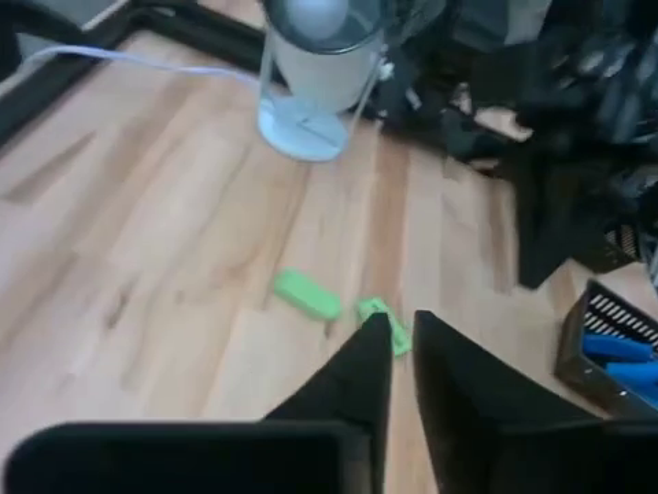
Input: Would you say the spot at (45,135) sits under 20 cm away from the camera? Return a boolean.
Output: false
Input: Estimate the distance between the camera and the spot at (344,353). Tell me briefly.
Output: Around 8.0 cm.
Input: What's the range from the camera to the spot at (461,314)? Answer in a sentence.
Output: Its depth is about 42.5 cm.
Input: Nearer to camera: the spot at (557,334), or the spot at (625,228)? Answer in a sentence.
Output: Pretty sure it's the spot at (557,334).
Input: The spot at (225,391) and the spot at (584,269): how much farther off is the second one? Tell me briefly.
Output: Just about 21.6 cm.
